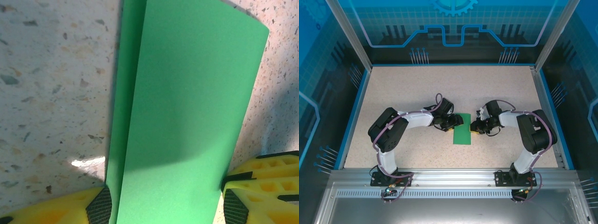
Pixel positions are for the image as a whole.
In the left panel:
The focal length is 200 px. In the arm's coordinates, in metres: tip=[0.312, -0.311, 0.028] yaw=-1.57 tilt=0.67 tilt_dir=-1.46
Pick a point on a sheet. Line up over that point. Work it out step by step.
Sheet: pixel (190, 103)
Spot straight below the gripper: (148, 179)
Error right in the image ≈ 0.027 m
Error up in the image ≈ 0.036 m
Image right, in the arm's axes = (cos(yaw), sin(yaw)) = (cos(-1.57), sin(-1.57)) = (0.001, -1.000)
Image up, in the arm's axes = (-sin(yaw), cos(yaw)) = (1.000, 0.001)
Move = error right * image right + error up * image up = 0.027 * (0.001, -1.000) + 0.036 * (1.000, 0.001) = (0.036, -0.027) m
Goal = tip + move = (0.312, -0.311) + (0.036, -0.027) = (0.348, -0.338) m
Distance to move = sqrt(0.036^2 + (-0.027)^2) = 0.045 m
Already lined up (within 0.02 m)? 0.045 >= 0.02, so no
